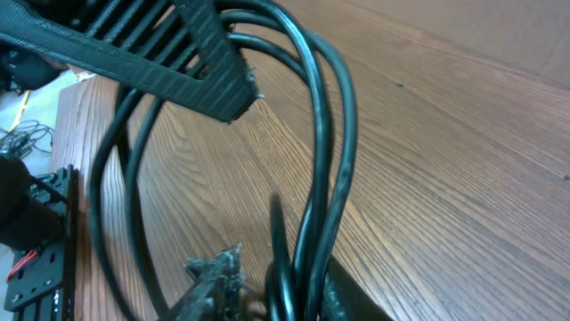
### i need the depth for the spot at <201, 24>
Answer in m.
It's 0.085 m away.

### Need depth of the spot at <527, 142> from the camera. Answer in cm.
The camera is 37.8 cm from the spot at <527, 142>.

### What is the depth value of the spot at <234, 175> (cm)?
The spot at <234, 175> sits about 44.3 cm away.

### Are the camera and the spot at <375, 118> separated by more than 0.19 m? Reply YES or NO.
YES

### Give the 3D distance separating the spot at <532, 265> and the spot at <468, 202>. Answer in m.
I'd say 0.082 m.

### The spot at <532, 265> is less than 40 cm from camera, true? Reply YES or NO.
YES

